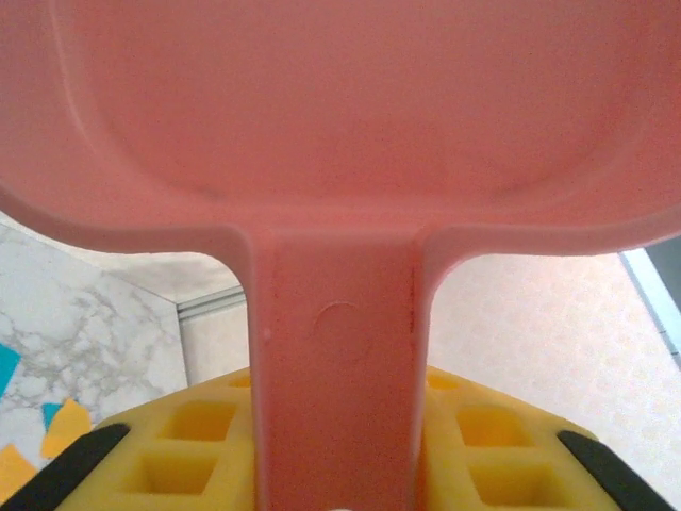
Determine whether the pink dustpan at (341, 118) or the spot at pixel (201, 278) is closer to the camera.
pink dustpan at (341, 118)
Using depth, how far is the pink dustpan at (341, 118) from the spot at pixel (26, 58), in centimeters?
6.4
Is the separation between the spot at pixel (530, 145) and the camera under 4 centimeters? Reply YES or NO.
NO
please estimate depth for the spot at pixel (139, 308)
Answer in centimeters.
73.9
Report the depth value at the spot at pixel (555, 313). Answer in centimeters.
84.1
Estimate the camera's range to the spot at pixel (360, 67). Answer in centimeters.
8.7
